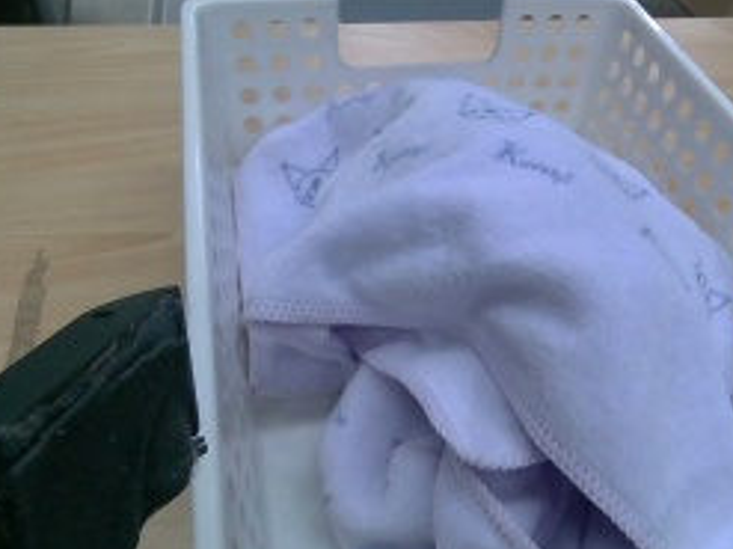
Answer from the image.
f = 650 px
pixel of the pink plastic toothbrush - Not in view.
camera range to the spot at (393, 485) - 20cm.
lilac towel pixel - (526, 313)
